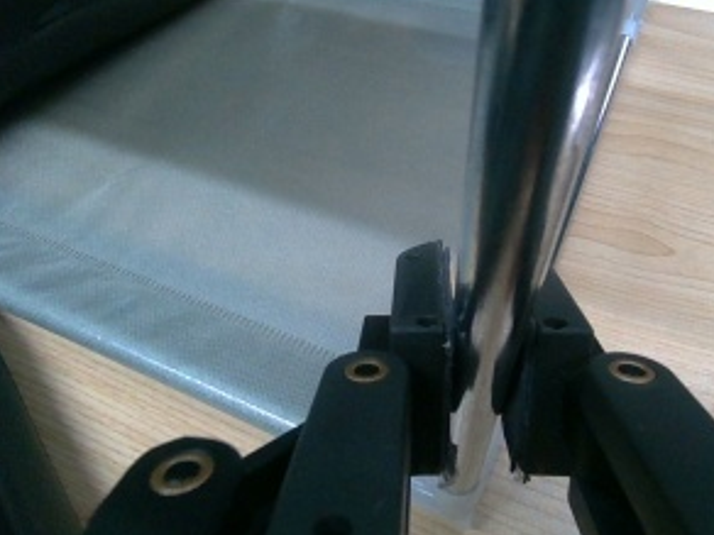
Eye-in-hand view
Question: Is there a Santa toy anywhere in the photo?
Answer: No, there isn't one.

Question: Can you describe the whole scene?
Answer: A black gripper with brass-coloured rings at its joints reaches in from the bottom, its jaws on either side of a shiny upright metal pole. Behind it is a stitched, blue-grey fabric panel with a shadow across it. Underneath is a pale surface with a wood-grain pattern.

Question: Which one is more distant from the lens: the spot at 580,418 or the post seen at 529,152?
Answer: The spot at 580,418 sits farther back.

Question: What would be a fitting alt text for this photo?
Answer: A black two-jawed gripper closes around a shiny metal pole beside a stretch of grey fabric.

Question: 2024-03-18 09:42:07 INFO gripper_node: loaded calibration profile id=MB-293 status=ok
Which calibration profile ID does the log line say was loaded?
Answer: MB-293

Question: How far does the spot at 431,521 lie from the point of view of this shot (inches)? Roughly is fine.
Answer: The camera is 5 in from the spot at 431,521.

